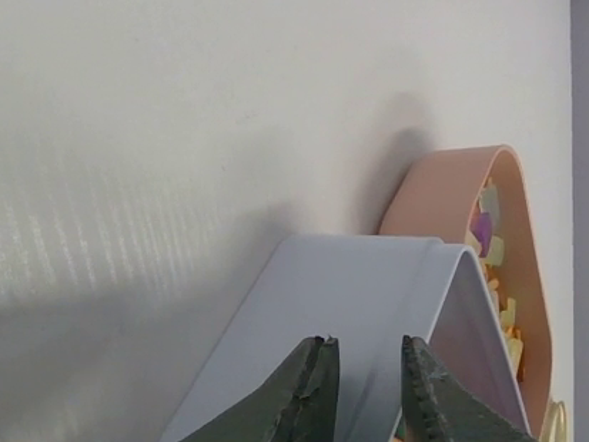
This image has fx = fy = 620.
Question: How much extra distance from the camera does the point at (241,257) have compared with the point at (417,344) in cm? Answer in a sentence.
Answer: Behind the point at (417,344), at a greater camera distance, sits the point at (241,257), by 6.1 centimeters.

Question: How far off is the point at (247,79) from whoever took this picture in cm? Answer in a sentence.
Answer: Measured from the camera, the point at (247,79) is 19.5 centimeters away.

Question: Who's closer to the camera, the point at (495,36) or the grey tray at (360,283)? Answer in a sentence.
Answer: Between the grey tray at (360,283) and the point at (495,36), the nearer to the camera turns out to be the grey tray at (360,283).

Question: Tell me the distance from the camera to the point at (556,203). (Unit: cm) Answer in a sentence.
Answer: The distance between the lens and the point at (556,203) is 58.7 centimeters.

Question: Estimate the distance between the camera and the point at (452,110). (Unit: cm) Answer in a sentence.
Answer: The z-distance from the camera to the point at (452,110) is 34.2 centimeters.

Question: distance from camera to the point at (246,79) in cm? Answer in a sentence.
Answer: The camera sees the point at (246,79) at a depth of 19.4 centimeters.

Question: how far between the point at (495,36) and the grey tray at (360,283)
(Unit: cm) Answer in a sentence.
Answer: distance from the point at (495,36) to the grey tray at (360,283) is roughly 29.4 centimeters

